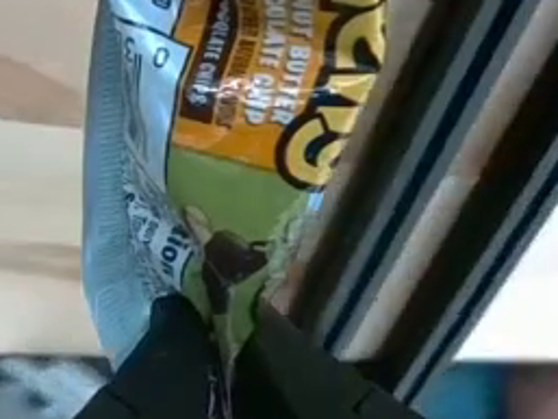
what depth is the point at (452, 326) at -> about 303mm
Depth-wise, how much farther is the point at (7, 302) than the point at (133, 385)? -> about 159mm
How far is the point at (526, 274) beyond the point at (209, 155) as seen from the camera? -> about 217mm
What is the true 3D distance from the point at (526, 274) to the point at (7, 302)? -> about 209mm
